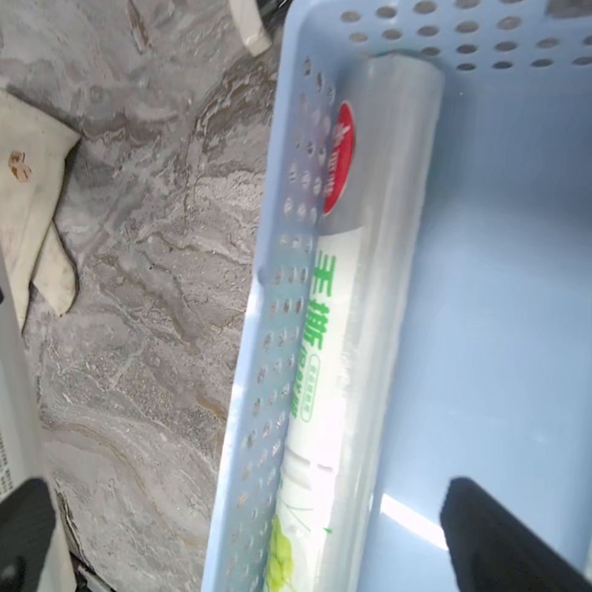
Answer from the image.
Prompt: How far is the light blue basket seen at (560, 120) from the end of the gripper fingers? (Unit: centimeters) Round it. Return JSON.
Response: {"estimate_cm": 21}

